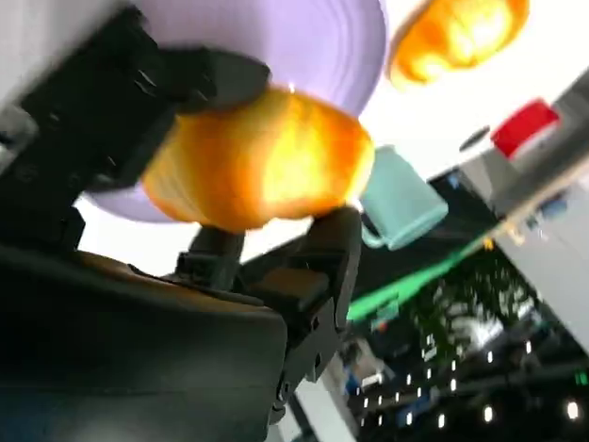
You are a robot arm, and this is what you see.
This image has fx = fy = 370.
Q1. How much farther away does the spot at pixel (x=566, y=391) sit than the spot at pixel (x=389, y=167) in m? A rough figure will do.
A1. 3.8 metres

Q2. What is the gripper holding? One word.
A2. Bread

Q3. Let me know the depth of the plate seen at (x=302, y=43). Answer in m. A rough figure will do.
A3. 0.2 metres

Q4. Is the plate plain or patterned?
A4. The plate looks plain, with no visible pattern.

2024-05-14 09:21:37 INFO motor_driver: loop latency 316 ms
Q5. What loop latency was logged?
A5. The logged loop latency was 316 ms.

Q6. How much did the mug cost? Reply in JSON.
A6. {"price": null, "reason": "can't tell from the photo"}

